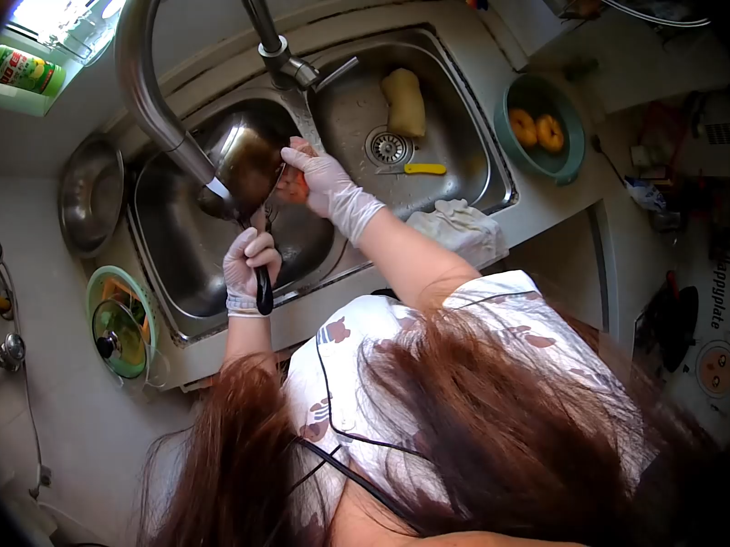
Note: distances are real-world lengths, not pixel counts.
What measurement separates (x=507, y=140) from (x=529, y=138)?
60 mm

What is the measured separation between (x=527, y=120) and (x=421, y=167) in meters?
0.277

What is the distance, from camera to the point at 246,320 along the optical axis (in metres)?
0.370

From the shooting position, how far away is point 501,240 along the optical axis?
0.483 metres

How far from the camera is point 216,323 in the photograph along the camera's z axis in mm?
519

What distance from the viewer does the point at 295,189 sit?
379 mm

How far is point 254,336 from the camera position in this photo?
35.9 cm

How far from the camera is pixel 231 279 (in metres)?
0.359

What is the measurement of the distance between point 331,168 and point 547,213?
1.467ft

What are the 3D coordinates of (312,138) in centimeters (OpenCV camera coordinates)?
(-9.3, -24.1, 45.6)

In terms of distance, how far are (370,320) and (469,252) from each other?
0.281 meters

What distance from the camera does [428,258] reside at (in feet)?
1.072

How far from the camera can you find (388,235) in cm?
33.6

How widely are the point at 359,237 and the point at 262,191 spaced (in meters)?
0.145

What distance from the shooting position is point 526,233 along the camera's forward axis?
495 millimetres

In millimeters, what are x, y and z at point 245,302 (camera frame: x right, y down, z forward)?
(-169, 42, 370)

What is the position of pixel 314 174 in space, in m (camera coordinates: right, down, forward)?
(-0.065, -0.129, 0.345)

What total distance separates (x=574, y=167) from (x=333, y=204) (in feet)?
1.514

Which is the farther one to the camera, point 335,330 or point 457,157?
point 457,157
